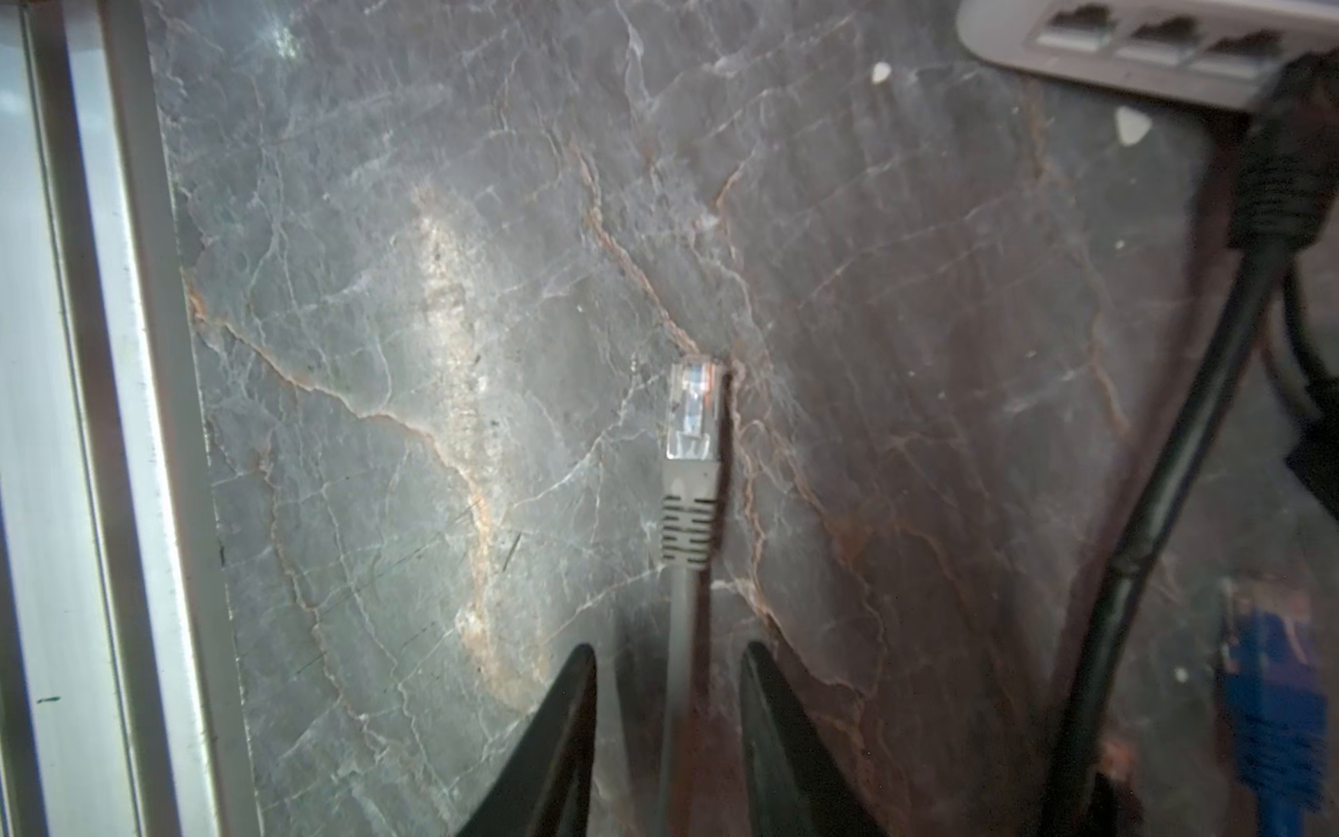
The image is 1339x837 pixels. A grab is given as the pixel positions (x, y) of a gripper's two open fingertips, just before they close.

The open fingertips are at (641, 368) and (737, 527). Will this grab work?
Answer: No

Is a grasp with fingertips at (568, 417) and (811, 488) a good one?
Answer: Yes

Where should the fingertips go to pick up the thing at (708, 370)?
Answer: [[614, 451], [762, 460]]

